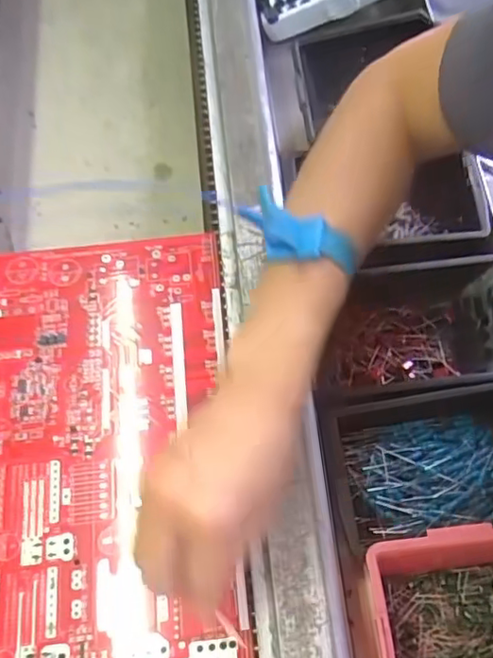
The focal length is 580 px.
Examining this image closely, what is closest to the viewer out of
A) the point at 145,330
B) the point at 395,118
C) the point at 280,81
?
the point at 395,118

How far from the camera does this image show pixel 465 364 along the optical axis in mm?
417

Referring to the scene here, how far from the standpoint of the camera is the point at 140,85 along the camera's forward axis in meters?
0.703

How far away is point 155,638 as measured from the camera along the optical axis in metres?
0.316

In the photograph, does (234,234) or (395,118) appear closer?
(395,118)

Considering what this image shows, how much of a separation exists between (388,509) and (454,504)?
44 mm

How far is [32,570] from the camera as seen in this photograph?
13.47 inches

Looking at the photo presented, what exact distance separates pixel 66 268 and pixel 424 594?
0.341 meters

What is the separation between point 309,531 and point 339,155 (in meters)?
0.224

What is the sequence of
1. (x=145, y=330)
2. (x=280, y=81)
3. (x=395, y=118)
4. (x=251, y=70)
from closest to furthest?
(x=395, y=118), (x=145, y=330), (x=251, y=70), (x=280, y=81)

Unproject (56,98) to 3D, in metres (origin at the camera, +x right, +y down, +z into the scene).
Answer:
(-0.199, -0.237, 0.686)

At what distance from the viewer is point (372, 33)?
1.714 feet

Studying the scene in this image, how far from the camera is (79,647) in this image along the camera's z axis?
318mm

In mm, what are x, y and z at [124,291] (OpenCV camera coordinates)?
(-85, -22, 433)

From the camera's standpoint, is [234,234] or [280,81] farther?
[280,81]

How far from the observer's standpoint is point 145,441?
375mm

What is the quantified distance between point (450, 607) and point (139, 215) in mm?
453

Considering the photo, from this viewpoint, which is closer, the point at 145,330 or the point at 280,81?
the point at 145,330

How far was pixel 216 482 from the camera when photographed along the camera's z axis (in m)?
0.263

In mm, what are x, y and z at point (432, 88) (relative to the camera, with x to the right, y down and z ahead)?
(102, -127, 328)

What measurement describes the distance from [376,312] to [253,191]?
129mm

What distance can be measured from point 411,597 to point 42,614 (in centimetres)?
22.6

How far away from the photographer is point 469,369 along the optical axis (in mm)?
417
